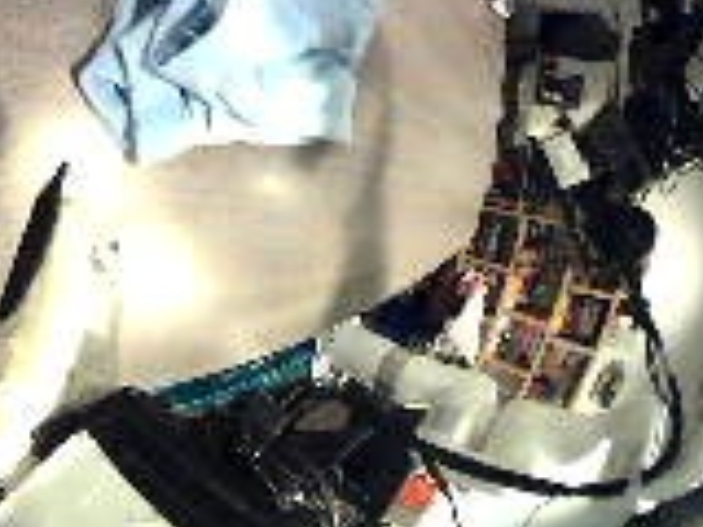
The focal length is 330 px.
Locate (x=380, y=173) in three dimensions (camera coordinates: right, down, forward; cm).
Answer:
(4.2, -12.2, 45.9)

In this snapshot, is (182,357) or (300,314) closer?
(182,357)

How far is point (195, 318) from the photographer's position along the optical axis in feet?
0.946

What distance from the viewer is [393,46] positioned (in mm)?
392

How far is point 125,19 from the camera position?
12.9cm

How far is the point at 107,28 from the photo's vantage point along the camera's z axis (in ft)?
0.435

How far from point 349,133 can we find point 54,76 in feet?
0.988

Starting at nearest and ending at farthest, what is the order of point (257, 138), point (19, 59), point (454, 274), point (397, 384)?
1. point (19, 59)
2. point (257, 138)
3. point (397, 384)
4. point (454, 274)

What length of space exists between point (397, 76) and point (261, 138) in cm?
26.4

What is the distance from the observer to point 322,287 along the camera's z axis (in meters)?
0.436

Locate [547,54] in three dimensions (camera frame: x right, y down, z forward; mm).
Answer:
(1531, -1360, 1988)

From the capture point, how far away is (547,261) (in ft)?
7.691

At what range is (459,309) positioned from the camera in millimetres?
1946

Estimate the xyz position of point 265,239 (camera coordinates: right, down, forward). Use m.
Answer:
(-0.083, -0.022, 0.323)

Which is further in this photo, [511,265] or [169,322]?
[511,265]

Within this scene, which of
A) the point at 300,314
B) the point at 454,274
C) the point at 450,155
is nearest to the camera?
the point at 300,314

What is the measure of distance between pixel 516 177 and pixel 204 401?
2552 millimetres

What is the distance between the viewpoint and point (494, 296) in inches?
102.53

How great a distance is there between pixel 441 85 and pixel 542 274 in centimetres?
223.2

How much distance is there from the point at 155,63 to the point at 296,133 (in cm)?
17.0

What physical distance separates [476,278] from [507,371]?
41.99 inches

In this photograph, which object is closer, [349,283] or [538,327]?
[349,283]

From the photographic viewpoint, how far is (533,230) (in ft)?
7.733
